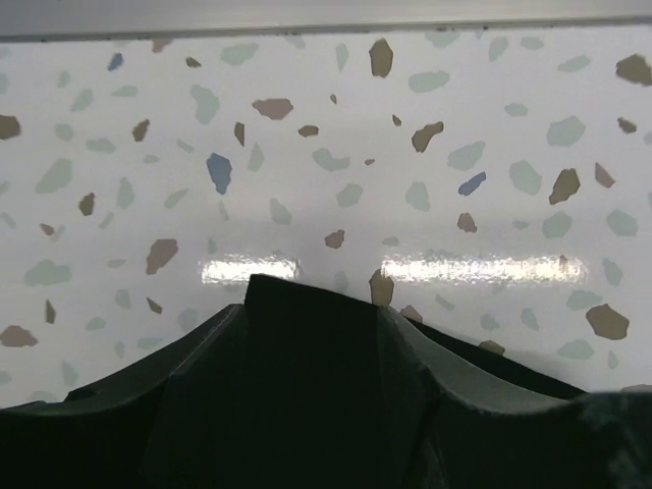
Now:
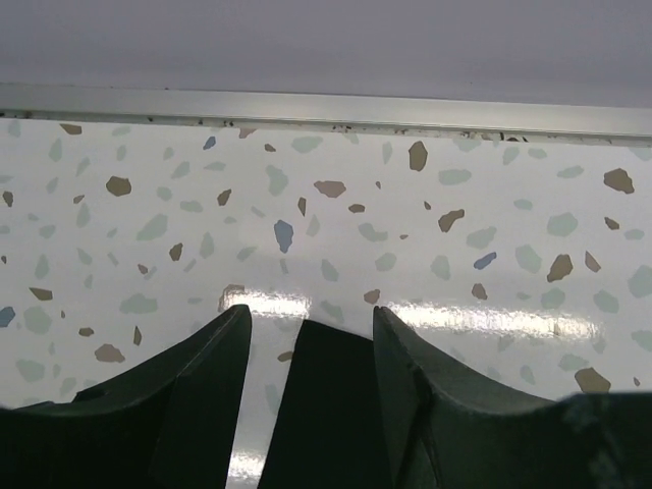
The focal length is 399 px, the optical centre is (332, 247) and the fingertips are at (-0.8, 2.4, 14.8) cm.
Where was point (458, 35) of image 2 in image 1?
out of view
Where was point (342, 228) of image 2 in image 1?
[292, 157]
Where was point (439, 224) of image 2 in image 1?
[413, 143]
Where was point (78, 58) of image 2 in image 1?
out of view
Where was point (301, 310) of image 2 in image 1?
[248, 263]
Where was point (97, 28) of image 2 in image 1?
out of view
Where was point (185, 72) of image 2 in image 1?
out of view
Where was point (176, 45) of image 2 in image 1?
out of view
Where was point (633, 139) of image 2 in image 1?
[651, 16]
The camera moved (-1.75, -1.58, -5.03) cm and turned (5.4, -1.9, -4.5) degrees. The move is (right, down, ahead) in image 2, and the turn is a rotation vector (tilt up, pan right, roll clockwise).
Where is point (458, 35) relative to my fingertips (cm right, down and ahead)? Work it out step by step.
In image 1: out of view, so can't triangulate
Estimated depth ≈ 21.9 cm
Right of the camera ≈ 7.0 cm
Down from the camera ≈ -11.8 cm
From the fingertips = (right, down, depth) - fingertips = (7.0, -11.8, 21.9) - (-0.8, 2.4, 14.8) = (7.8, -14.2, 7.1) cm
If I closed now, would that point be between the fingertips? no
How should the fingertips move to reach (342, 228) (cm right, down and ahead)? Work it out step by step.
In image 1: (292, 157)
Lens distortion: small
Without the rotation = (292, 157) rotated by (-5.4, 1.9, 4.5) degrees = (311, 194)
Parallax in y = 194 - 228 = -34 px
Pixels from centre = 194 - 247 = -53 px
Depth = (focal length * move down - pixels from centre * move ahead) / parallax = (399 * (-1.58) - (-53) * (-5.03)) / (-34) = (-630.42 - 266.59) / (-34) = -897.01 / (-34) = 26.4 cm
Right of the camera = (x - centre x) * depth / focal length = (342 - 332) * 26.4 / 399 = 0.7 cm
Down from the camera = (y - centre y) * depth / focal length = (228 - 247) * 26.4 / 399 = -1.3 cm
From the fingertips = (right, down, depth) - fingertips = (0.7, -1.3, 26.4) - (-0.8, 2.4, 14.8) = (1.5, -3.7, 11.6) cm
If I closed now, would that point be between the fingertips? no
